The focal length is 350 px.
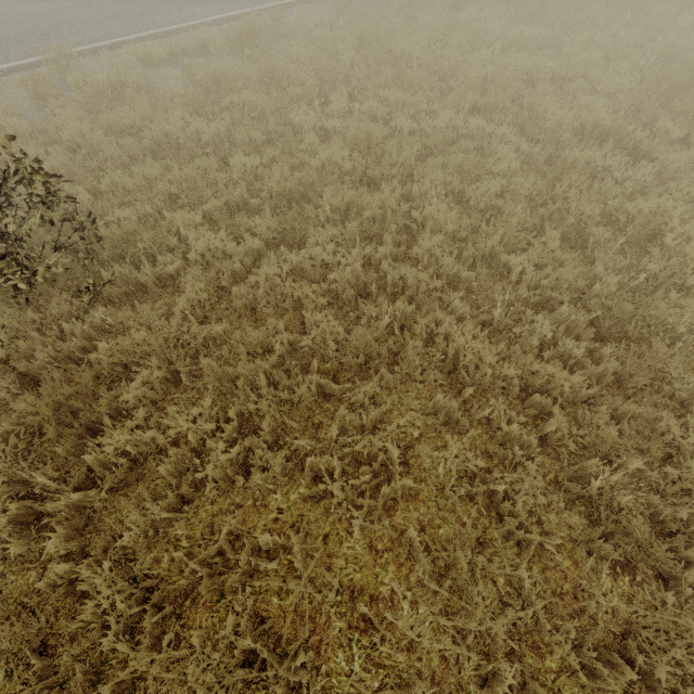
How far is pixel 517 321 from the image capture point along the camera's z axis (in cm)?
410

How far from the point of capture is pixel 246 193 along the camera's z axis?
17.2ft

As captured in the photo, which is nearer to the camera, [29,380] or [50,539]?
[50,539]

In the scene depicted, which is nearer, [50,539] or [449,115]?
[50,539]

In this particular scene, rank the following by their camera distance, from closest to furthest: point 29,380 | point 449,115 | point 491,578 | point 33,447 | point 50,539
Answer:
point 491,578 < point 50,539 < point 33,447 < point 29,380 < point 449,115

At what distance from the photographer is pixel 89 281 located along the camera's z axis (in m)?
4.21

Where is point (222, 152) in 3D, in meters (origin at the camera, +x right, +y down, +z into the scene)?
(-2.21, -3.46, 6.17)

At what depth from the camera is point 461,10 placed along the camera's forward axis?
1002 centimetres

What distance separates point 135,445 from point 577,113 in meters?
8.36

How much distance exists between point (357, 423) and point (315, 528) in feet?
3.13

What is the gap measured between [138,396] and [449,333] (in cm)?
324

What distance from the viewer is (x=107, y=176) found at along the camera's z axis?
17.7ft

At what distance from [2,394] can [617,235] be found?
7726mm

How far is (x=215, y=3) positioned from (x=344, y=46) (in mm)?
6019

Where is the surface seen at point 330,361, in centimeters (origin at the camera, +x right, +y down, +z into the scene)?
(-19, 16, 389)

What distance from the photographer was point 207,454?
3.36 meters

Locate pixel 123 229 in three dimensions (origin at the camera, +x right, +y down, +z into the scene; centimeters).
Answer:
(-275, -145, 427)

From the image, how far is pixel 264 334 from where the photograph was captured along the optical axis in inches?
148

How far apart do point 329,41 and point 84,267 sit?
7.99 metres

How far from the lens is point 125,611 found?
247 centimetres

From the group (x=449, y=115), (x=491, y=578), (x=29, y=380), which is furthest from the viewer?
(x=449, y=115)

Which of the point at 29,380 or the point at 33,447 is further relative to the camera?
the point at 29,380

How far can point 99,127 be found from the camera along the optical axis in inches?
250
